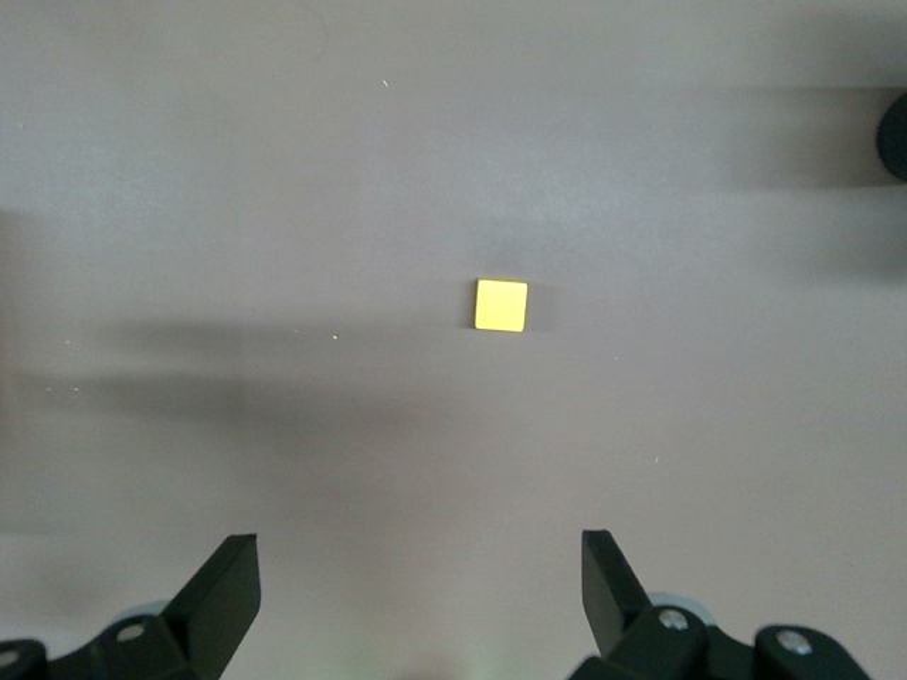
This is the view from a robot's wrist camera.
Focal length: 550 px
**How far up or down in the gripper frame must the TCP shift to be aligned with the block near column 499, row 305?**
51mm up.

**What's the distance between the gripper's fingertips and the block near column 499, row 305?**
Approx. 410mm.

